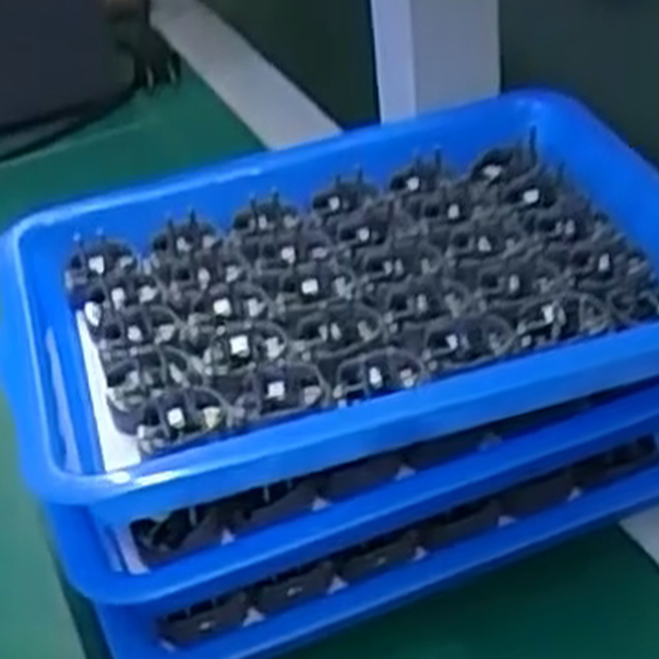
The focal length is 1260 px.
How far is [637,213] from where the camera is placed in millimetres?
425

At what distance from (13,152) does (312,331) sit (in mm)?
420

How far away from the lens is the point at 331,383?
370 millimetres

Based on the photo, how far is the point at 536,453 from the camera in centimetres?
36.1

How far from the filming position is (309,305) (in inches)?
16.14

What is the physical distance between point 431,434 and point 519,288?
0.068 meters

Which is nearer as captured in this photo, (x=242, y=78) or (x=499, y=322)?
(x=499, y=322)

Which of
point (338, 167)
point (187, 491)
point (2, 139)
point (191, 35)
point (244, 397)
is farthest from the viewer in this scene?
point (191, 35)

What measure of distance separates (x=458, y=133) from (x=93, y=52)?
1.252ft

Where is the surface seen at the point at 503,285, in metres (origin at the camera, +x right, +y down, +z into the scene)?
(0.055, -0.014, 0.401)

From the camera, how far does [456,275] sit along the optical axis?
16.23 inches

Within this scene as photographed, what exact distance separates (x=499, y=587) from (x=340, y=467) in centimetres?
7.6

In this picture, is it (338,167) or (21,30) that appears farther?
(21,30)

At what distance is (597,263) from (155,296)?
14.6 centimetres

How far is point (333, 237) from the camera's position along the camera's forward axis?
1.463 ft

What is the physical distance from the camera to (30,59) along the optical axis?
2.561ft

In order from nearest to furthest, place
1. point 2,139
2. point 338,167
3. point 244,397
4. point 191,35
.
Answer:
point 244,397
point 338,167
point 2,139
point 191,35

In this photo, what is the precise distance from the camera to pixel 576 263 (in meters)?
0.407

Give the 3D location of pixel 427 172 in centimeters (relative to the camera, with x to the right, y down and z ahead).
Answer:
(3.6, -5.7, 46.7)

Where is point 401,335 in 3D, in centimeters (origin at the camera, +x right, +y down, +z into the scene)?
(2.2, 0.2, 38.6)

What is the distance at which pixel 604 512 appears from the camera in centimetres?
38.8

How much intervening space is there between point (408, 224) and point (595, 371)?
0.113 metres
